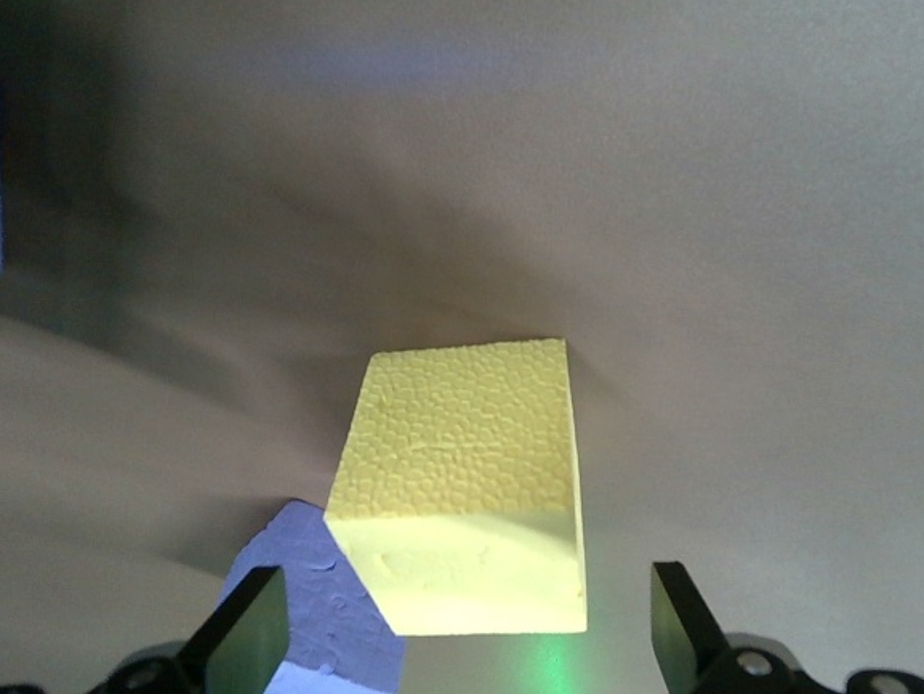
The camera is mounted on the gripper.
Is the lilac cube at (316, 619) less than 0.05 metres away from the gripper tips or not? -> no
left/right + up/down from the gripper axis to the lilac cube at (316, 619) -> 0.057 metres to the left / 0.041 metres down
